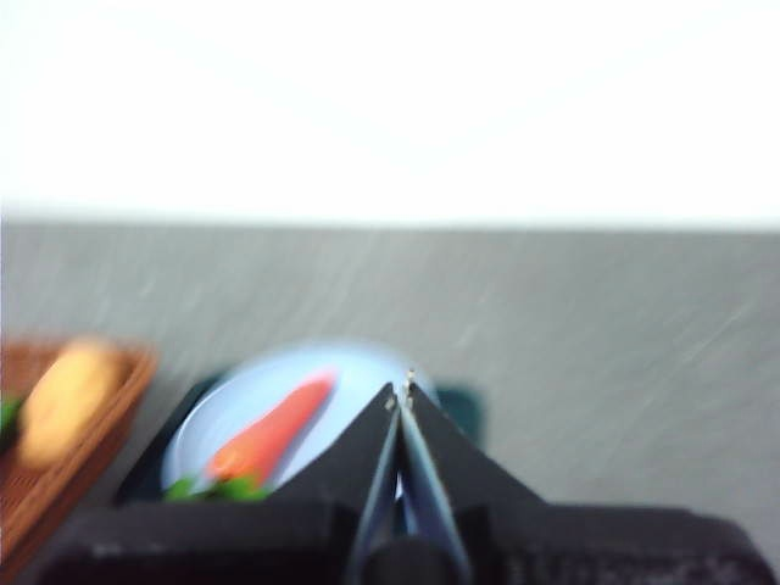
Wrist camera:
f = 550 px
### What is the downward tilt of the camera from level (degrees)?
Around 32 deg

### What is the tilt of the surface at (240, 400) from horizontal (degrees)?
Around 32 deg

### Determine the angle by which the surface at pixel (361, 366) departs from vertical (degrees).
Around 49 deg

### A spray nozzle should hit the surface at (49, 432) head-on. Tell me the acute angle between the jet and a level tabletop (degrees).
Around 43 deg

